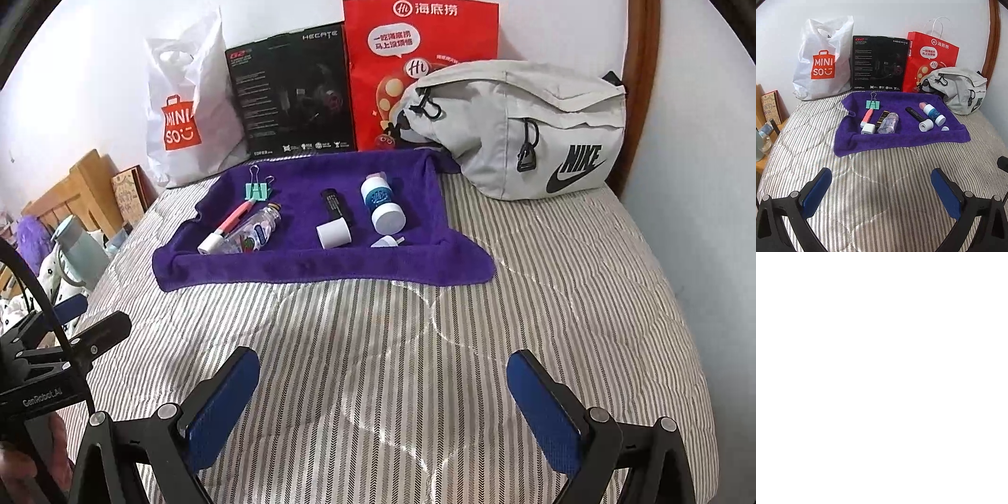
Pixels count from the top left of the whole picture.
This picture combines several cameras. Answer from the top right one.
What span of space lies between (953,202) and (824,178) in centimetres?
10.6

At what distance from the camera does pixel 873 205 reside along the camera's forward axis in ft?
0.56

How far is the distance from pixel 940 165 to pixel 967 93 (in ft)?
1.01

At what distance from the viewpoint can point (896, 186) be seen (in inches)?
8.02

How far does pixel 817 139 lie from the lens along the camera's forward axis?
0.901 ft

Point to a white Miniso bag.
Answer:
[821, 64]

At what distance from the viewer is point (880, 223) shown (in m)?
0.15

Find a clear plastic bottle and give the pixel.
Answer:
(888,124)

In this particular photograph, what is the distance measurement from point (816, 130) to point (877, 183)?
0.22 metres

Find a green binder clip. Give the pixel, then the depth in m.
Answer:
[872,103], 0.373 m

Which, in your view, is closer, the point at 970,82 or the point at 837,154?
the point at 837,154

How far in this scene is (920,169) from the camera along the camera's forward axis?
23.5 centimetres

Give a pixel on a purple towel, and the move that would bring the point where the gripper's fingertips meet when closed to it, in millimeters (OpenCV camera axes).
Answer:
(875, 140), offset (-12, -12, 127)

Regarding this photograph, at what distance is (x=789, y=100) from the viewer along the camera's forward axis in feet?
1.78

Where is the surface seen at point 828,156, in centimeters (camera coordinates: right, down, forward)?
(-12.2, 6.6, 24.2)

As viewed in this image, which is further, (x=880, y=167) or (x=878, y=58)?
(x=878, y=58)

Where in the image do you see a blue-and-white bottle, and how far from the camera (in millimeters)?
[934,114], 340 millimeters

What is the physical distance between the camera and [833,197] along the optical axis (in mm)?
175

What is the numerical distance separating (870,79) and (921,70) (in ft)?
0.69

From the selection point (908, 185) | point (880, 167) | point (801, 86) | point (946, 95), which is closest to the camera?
point (908, 185)

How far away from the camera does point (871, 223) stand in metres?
0.15

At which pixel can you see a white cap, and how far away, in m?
(926,125), 0.303 m

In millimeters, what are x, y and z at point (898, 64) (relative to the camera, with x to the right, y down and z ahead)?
(66, -242, 422)
